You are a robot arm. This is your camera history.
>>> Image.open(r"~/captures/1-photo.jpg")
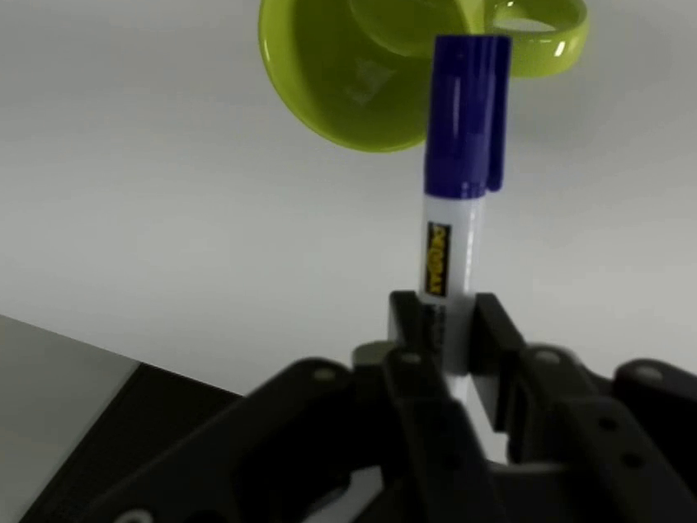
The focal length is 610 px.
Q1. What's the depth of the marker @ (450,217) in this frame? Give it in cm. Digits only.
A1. 15.0

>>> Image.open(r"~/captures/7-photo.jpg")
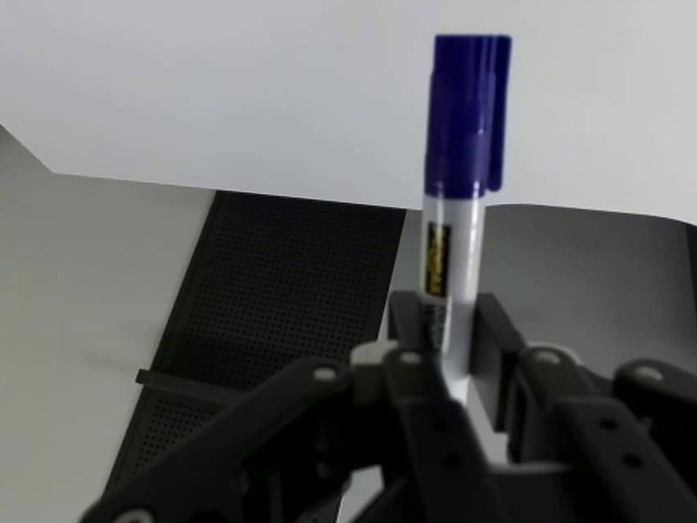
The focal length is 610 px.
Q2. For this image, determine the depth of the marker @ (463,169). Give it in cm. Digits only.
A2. 14.5

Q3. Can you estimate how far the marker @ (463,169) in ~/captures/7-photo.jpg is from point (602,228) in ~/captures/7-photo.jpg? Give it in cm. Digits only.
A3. 90.5

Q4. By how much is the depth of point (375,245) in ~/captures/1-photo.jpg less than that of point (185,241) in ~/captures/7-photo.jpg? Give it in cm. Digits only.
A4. 56.6

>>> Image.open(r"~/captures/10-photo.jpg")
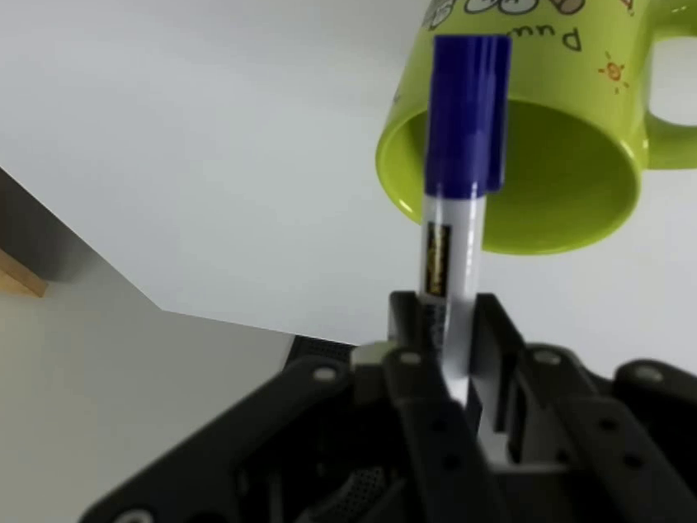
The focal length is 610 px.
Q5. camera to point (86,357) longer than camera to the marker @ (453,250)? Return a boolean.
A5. true

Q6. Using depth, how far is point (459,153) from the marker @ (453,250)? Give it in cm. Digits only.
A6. 2.4

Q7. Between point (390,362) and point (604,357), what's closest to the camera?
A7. point (390,362)

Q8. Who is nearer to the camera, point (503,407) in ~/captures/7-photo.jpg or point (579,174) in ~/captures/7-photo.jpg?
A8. point (503,407) in ~/captures/7-photo.jpg

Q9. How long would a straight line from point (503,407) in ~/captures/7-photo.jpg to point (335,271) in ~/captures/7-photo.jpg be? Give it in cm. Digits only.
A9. 79.3

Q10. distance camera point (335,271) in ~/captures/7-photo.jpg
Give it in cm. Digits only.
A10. 93.4

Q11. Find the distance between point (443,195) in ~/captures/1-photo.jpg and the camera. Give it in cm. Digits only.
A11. 14.9

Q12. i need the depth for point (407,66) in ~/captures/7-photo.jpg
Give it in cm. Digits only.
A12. 42.7

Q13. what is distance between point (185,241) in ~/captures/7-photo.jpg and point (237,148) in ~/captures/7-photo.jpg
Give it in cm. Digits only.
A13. 44.9

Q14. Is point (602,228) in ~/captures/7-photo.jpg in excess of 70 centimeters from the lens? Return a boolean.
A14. true

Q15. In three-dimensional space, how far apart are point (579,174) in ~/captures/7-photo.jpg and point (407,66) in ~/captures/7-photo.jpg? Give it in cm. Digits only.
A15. 17.3

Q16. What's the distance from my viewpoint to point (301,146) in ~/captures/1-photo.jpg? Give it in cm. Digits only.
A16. 38.5

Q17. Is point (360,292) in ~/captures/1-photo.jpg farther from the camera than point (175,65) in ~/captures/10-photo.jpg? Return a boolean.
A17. true

